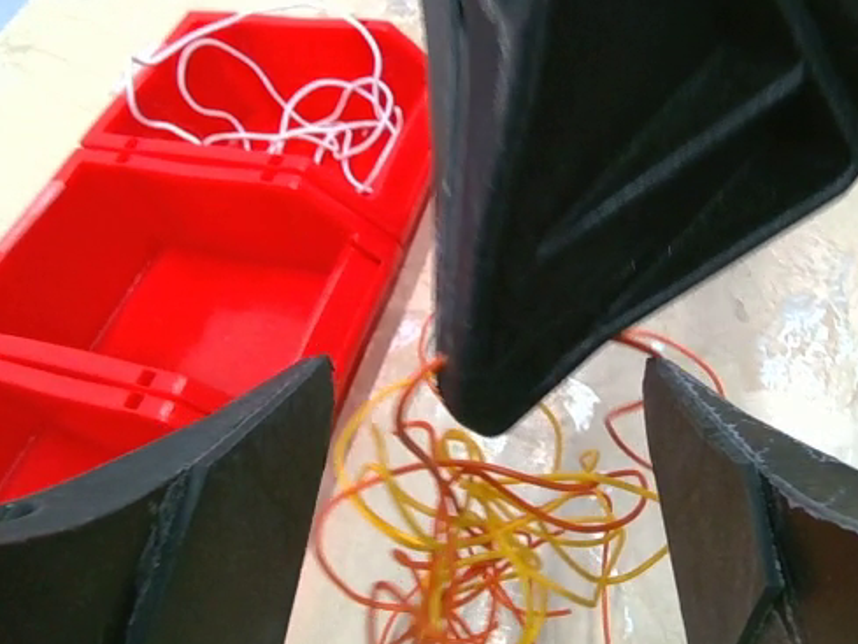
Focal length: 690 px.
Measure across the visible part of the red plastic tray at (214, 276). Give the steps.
True size ~ 18.5 cm
Opposite edges: (5, 238), (378, 314)
Size in the image = sqrt((378 - 5)**2 + (314 - 238)**2) = 381 px
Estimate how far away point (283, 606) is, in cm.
11.5
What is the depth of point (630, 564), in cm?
29.1
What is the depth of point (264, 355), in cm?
36.9
